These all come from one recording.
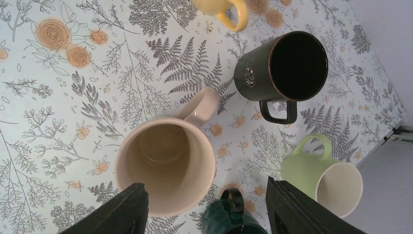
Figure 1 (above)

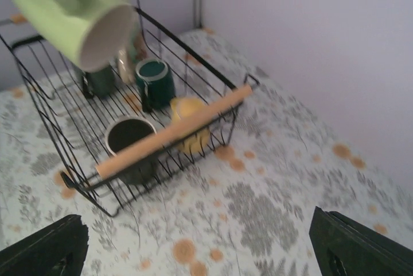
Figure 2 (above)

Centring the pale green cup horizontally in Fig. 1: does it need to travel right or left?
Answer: left
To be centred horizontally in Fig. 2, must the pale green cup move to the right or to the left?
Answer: right
